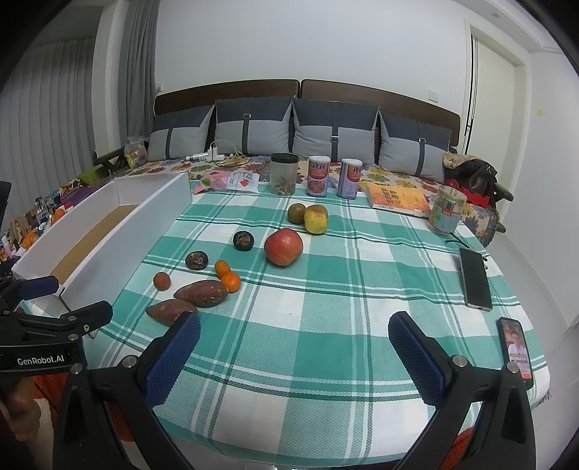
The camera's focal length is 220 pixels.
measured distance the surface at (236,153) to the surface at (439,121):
1.56m
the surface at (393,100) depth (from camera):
1.23m
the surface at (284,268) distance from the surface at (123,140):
2.04m
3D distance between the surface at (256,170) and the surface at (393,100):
1.15m
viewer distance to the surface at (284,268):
0.40m
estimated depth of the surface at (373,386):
0.23m
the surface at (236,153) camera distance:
1.38m
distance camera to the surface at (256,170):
1.11m
